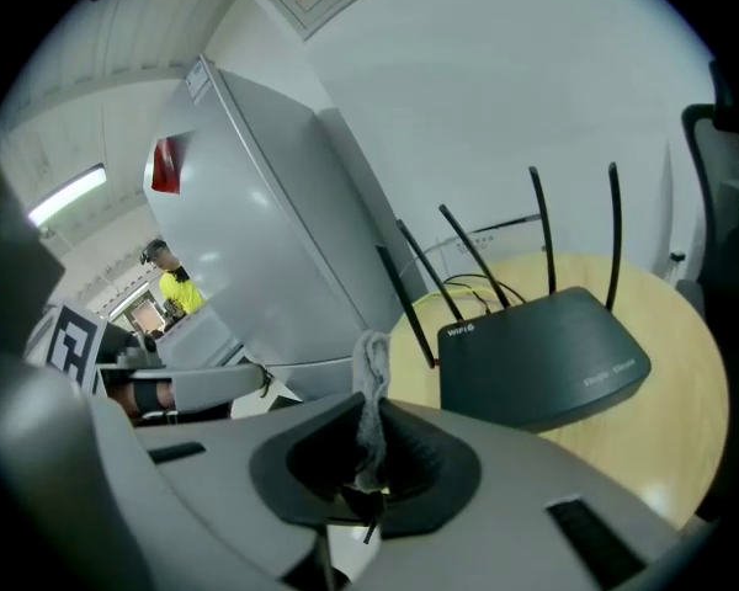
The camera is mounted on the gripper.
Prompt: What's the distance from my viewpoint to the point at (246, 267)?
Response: about 40.1 cm

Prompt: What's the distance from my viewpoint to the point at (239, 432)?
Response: about 4.8 cm

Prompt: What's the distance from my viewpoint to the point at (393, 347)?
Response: about 38.1 cm

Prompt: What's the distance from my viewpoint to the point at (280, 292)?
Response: about 41.6 cm

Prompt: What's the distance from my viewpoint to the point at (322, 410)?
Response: about 8.2 cm

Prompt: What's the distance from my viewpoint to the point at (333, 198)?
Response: about 51.6 cm

